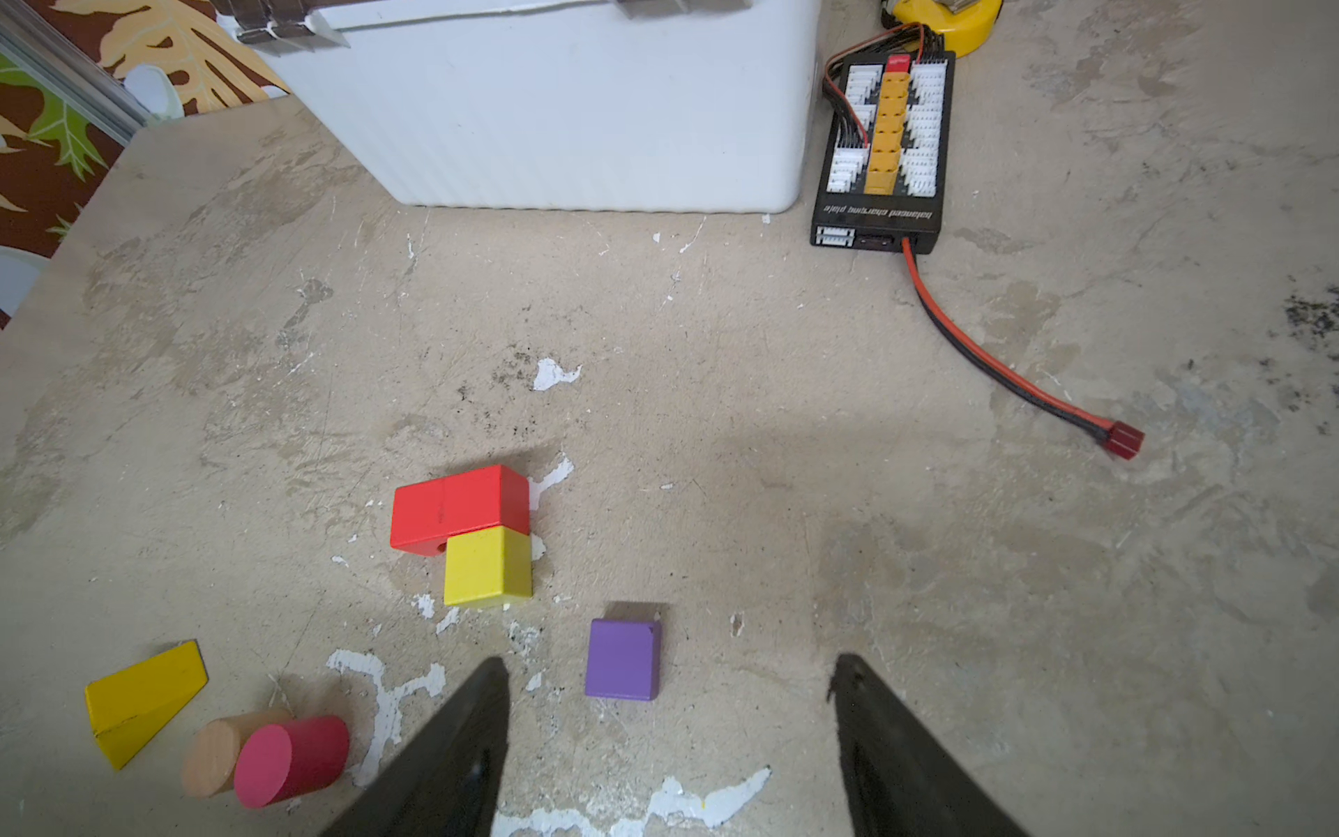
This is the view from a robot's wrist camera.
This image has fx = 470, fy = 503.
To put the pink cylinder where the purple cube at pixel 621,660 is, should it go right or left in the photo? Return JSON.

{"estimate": "right"}

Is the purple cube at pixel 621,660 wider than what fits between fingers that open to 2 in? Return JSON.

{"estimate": false}

